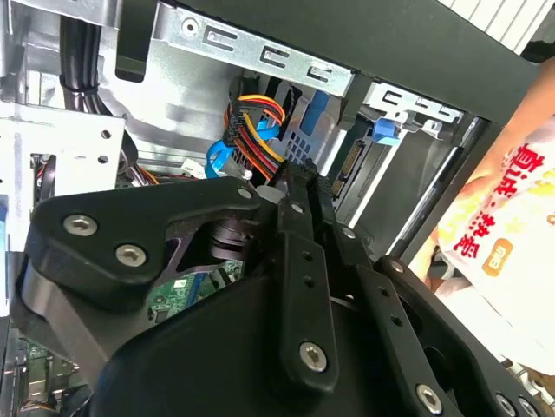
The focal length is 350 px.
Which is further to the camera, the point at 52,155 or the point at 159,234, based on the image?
the point at 52,155

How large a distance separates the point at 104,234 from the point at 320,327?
0.048m

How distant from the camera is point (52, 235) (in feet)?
0.211

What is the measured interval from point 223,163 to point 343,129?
12.6cm

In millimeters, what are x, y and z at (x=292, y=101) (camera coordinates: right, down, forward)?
(11, -71, 230)

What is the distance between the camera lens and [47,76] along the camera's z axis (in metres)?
0.189

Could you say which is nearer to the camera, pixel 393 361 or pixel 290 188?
pixel 393 361

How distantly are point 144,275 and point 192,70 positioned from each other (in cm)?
25.2

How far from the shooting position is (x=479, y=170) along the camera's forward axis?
1.476ft

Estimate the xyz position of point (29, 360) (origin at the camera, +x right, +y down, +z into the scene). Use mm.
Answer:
(-257, 161, 355)

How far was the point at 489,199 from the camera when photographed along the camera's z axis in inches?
26.70

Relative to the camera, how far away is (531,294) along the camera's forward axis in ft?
1.997

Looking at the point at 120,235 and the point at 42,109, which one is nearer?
the point at 120,235

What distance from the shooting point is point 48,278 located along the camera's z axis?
0.065m

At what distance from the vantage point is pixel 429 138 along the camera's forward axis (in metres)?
0.241

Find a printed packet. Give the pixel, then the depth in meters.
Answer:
(507, 226), 0.644 meters

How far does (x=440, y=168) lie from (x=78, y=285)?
0.220m

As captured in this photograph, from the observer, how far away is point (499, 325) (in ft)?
2.283
